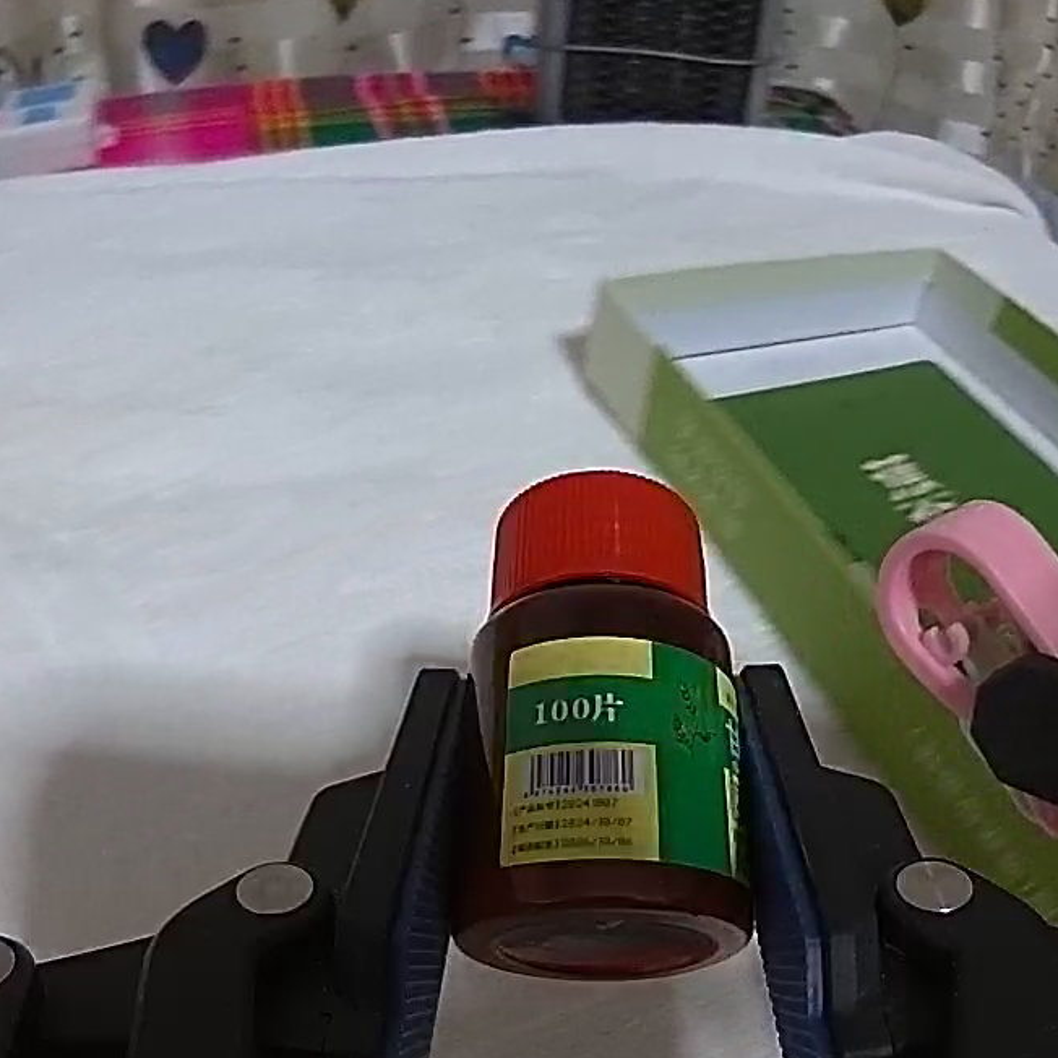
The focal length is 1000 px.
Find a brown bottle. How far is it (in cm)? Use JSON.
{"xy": [607, 849], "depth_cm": 8.3}
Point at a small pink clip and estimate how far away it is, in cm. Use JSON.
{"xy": [1040, 607], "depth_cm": 11.9}
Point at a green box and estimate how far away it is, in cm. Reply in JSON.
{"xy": [815, 401], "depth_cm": 31.7}
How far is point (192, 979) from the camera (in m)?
0.063
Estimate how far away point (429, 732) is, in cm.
9.7
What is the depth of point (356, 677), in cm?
21.6
